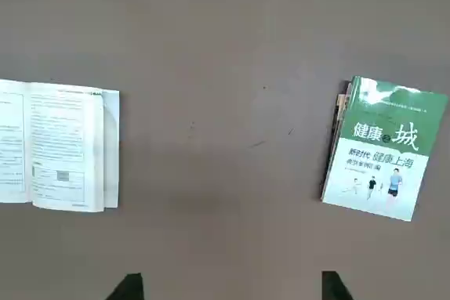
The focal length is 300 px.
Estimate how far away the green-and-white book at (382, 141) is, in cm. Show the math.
Physical span ≈ 23.7 cm
Edge pixels: (367, 211), (395, 84)
Span in pixels = √((395 - 367)² + (211 - 84)²) = 130 px
Distance = focal length × physical span / span in pixels = 300 × 23.7 / 130 = 54.7 cm
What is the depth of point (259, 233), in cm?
62.9
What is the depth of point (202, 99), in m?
0.590
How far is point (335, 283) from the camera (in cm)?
12.0
